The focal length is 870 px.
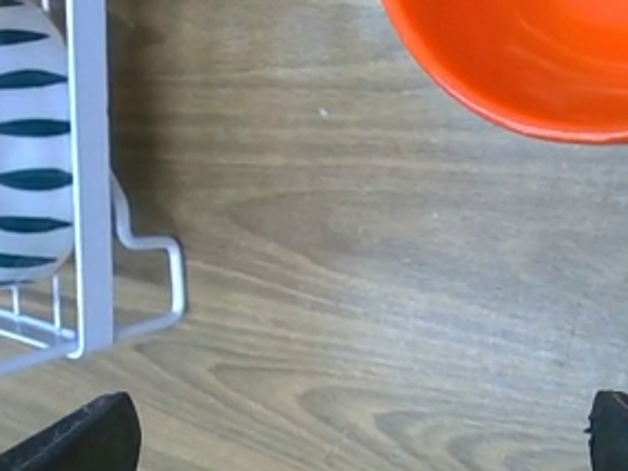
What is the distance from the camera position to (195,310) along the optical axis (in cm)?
35.6

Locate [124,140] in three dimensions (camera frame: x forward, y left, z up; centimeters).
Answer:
(36.9, 7.7, 3.8)

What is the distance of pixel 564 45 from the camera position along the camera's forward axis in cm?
19.1

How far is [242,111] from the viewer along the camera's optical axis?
0.33 meters

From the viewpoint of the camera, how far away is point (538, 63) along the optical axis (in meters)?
0.19

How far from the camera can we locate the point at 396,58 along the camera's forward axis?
0.28m

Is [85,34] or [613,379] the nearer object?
[613,379]

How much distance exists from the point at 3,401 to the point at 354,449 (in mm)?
220

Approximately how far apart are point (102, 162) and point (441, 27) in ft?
0.51

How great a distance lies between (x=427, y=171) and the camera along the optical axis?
28.1cm

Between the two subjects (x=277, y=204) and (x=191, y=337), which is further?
(x=191, y=337)

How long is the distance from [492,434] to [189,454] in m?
0.15

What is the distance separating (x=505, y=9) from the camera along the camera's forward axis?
7.74 inches

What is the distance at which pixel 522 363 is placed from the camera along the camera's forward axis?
267 millimetres

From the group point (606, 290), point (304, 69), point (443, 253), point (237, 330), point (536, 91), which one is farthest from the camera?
point (237, 330)

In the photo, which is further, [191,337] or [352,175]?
[191,337]

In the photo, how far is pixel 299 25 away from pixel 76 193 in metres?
0.10

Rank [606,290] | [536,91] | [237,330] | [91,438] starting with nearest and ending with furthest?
[91,438]
[536,91]
[606,290]
[237,330]

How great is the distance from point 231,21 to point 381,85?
70 mm

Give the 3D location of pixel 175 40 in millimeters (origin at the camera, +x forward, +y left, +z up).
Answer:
(344, 52, 74)

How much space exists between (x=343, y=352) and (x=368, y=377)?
13mm

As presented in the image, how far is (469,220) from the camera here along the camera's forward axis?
0.27 meters

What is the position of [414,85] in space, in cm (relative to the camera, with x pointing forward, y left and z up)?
(28.1, -3.3, 4.8)
